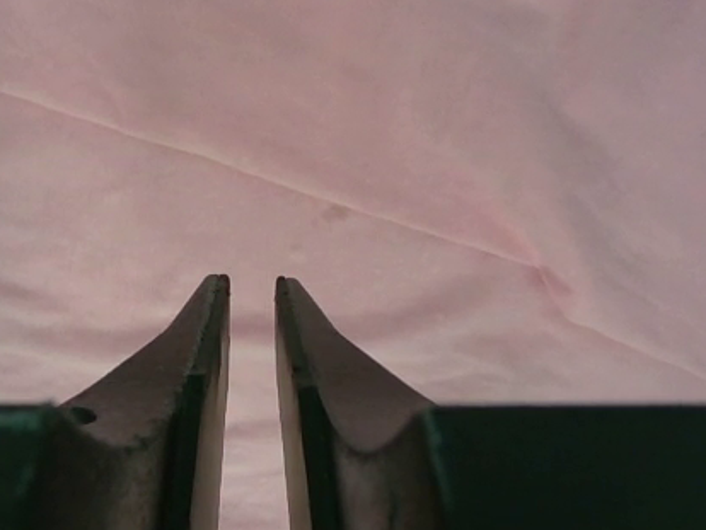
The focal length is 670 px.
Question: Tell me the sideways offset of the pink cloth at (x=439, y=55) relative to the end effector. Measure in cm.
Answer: 5.9 cm right

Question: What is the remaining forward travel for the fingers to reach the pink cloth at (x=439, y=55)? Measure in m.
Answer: About 0.088 m

